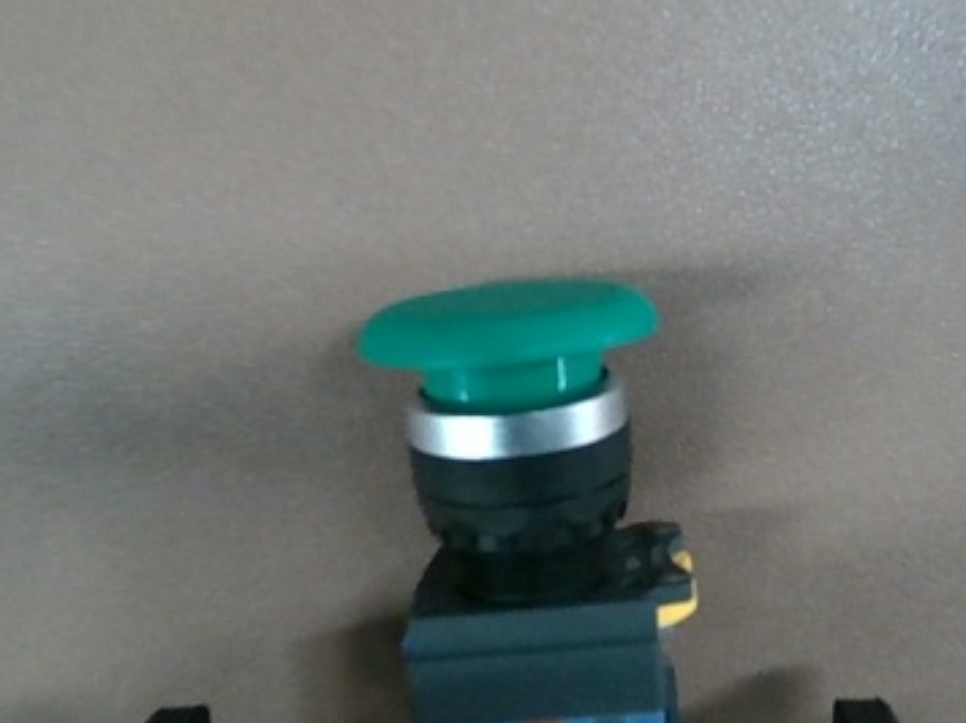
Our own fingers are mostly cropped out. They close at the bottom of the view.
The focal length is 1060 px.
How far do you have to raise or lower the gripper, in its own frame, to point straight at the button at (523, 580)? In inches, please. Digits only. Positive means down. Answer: -1.3
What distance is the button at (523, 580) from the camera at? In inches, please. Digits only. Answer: 5.3
